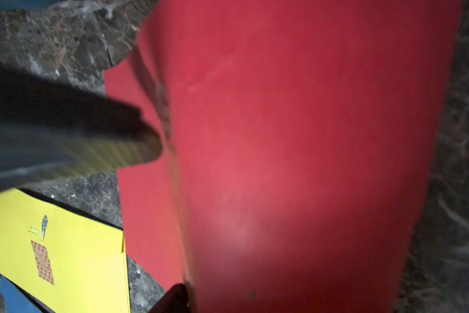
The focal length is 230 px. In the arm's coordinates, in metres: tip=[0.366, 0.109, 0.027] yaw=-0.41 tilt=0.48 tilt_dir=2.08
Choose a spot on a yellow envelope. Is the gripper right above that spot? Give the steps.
Yellow envelope: at (70, 267)
Spot straight below the gripper: (281, 270)
Offset right in the image ~ -0.187 m
Offset up in the image ~ -0.049 m
Image right, in the arm's axes = (cos(yaw), sin(yaw)) = (cos(-0.41), sin(-0.41)) = (0.917, -0.399)
Image up, in the arm's axes = (-sin(yaw), cos(yaw)) = (0.399, 0.917)
Move = offset right * image right + offset up * image up = -0.187 * (0.917, -0.399) + (-0.049) * (0.399, 0.917) = (-0.191, 0.030) m
Goal = tip + move = (0.366, 0.109) + (-0.191, 0.030) = (0.175, 0.139) m
Length of the move = sqrt((-0.191)**2 + 0.030**2) = 0.193 m
Lined up (within 0.02 m)? 0.193 >= 0.02, so no
